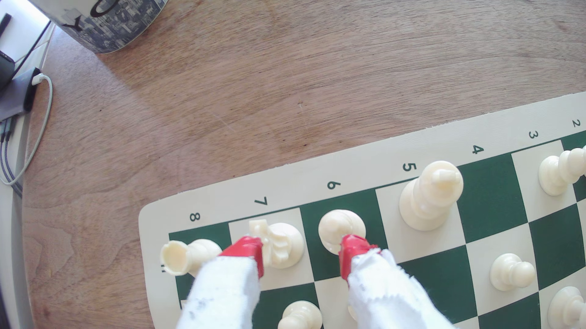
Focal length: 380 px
Let me know the depth of the tall cream king @ [431, 192]. No need to be exact. Don't use digits. -> one hundred twenty millimetres
what depth is the cream knight @ [279, 243] at
No need to be exact. Don't use digits. -> one hundred sixty millimetres
depth of pixel [445, 305]
No need to be exact. Don't use digits. -> one hundred fifty-eight millimetres
Camera-to-pixel [438, 101] range? No need to be exact. Don't use digits. -> one hundred eighty-two millimetres
Tell which is farther away: pixel [188, 251] or pixel [515, 24]. -> pixel [515, 24]
Kindly provide the distance between the cream knight @ [279, 243] and the tall cream king @ [431, 192]. No need to be exact. Don't use digits. -> seventy-one millimetres
Estimate the true distance between pixel [170, 158] and pixel [445, 305]. No need to be exact. Don't use digits. -> one hundred sixty-seven millimetres
